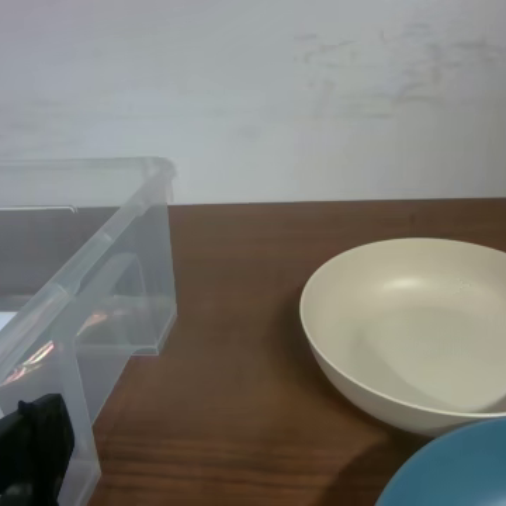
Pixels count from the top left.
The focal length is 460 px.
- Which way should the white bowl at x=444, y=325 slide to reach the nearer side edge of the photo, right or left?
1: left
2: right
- 2
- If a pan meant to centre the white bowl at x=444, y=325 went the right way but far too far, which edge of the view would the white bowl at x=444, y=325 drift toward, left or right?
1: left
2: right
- 1
